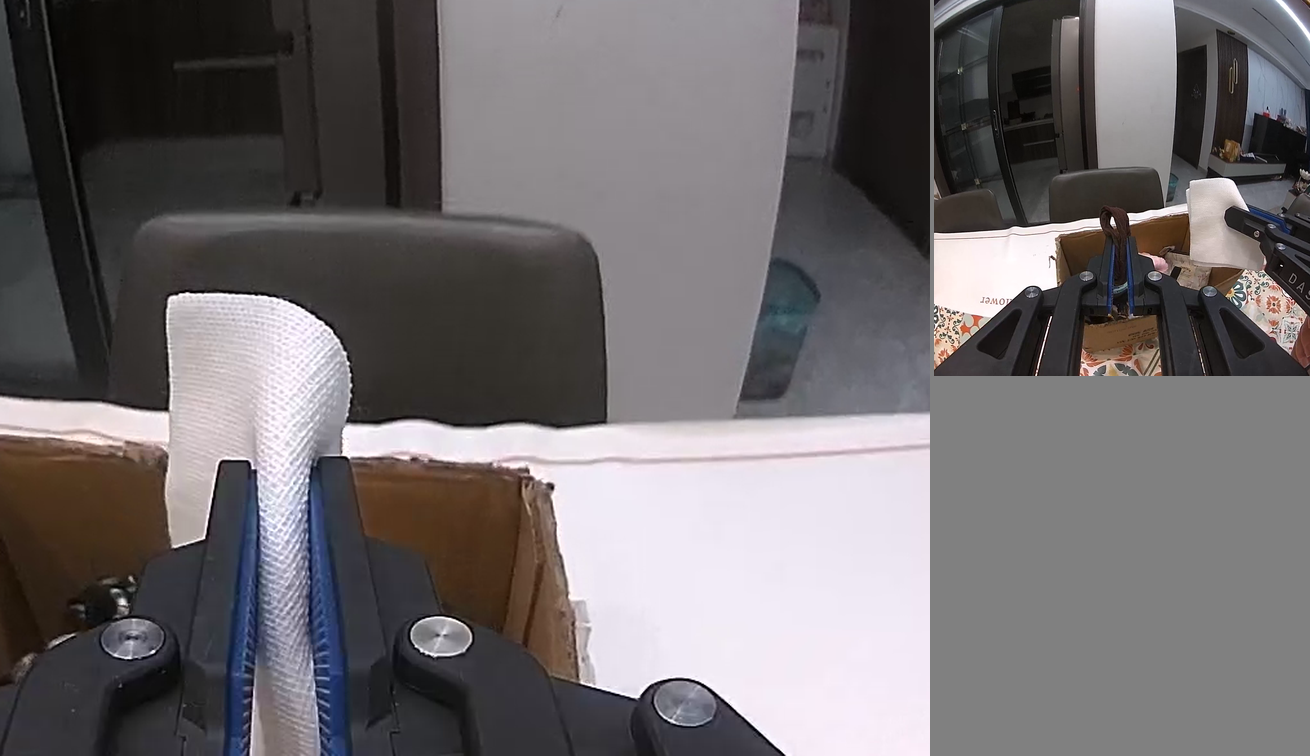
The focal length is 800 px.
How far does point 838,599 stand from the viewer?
417 mm

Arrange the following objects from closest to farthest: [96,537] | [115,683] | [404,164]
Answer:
[115,683]
[96,537]
[404,164]

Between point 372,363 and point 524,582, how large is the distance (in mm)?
312

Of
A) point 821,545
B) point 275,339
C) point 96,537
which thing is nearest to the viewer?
point 275,339

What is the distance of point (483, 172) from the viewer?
1.272 meters

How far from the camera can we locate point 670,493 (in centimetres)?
49.6

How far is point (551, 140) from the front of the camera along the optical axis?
1.237 meters

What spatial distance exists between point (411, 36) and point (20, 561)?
104.0 cm

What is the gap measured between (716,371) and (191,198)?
6.801ft

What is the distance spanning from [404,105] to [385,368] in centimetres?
76.4

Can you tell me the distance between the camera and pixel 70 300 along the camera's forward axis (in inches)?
59.88

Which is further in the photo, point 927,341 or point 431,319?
point 927,341

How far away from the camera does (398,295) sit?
56.9 centimetres

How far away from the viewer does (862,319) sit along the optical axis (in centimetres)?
212.9

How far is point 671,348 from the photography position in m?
1.457

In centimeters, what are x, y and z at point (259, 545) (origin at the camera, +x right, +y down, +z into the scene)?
(-2.8, 2.4, 10.8)

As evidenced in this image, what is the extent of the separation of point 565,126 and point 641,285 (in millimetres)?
318

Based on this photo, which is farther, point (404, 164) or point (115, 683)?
point (404, 164)

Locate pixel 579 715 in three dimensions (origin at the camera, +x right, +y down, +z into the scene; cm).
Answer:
(1.4, 3.6, 8.0)

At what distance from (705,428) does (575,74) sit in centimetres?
80.3

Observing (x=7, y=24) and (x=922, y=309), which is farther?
(x=922, y=309)

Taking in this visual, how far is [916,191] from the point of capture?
99.52 inches

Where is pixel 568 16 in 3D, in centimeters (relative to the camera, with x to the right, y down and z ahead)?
(17.9, -53.8, 112.4)
